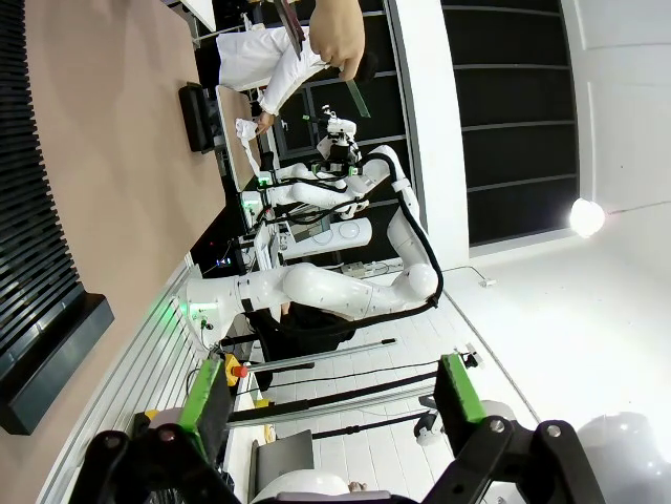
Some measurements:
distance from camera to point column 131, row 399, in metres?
Looks like 0.620 metres.

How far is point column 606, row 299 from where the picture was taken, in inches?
Around 143.4 inches.

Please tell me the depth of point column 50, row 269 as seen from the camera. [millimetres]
It's 279 millimetres away.

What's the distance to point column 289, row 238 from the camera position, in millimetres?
Depth: 2938 millimetres.

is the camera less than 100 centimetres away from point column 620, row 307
No

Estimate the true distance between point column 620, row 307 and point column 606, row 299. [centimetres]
That's roughly 22.1 centimetres.

